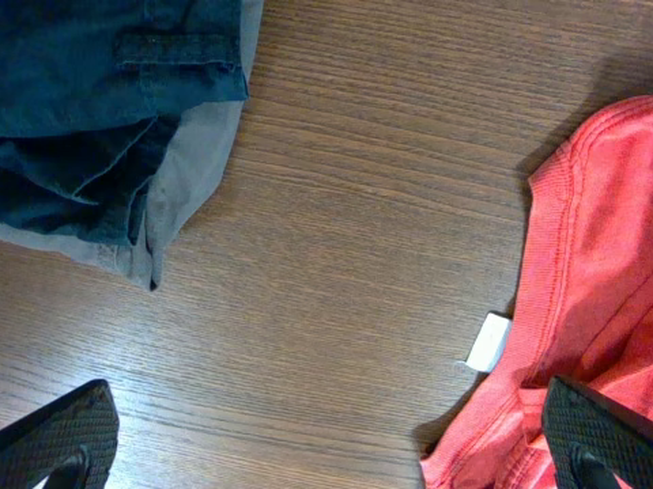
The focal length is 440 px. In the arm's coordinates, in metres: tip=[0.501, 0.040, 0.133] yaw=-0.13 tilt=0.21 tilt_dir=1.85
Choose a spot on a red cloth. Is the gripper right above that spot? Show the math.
Red cloth: pixel (641, 318)
Going straight down, the gripper lands at: (355, 241)
Gap right in the image ≈ 0.147 m
Gap up in the image ≈ -0.036 m
Image right, in the arm's axes = (cos(yaw), sin(yaw)) = (cos(-0.13), sin(-0.13)) = (0.992, -0.130)
Image up, in the arm's axes = (-sin(yaw), cos(yaw)) = (0.130, 0.992)
Move = gap right · image right + gap up · image up = 0.147 · (0.992, -0.130) + (-0.036) · (0.130, 0.992) = (0.141, -0.055) m
Goal = tip + move = (0.501, 0.040) + (0.141, -0.055) = (0.642, -0.015) m
Distance to move = √(0.141² + (-0.055)²) = 0.151 m
Lined up (within 0.02 m)? 0.151 ≥ 0.02, so no
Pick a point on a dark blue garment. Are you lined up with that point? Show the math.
Dark blue garment: pixel (49, 86)
Going straight down, the gripper lands at: (355, 241)
Gap right in the image ≈ -0.118 m
Gap up in the image ≈ 0.072 m
Image right, in the arm's axes = (cos(yaw), sin(yaw)) = (cos(-0.13), sin(-0.13)) = (0.992, -0.130)
Image up, in the arm's axes = (-sin(yaw), cos(yaw)) = (0.130, 0.992)
Move = gap right · image right + gap up · image up = -0.118 · (0.992, -0.130) + 0.072 · (0.130, 0.992) = (-0.108, 0.087) m
Goal = tip + move = (0.501, 0.040) + (-0.108, 0.087) = (0.393, 0.127) m
Distance to move = √((-0.108)² + 0.087²) = 0.139 m
Lined up (within 0.02 m)? 0.139 ≥ 0.02, so no
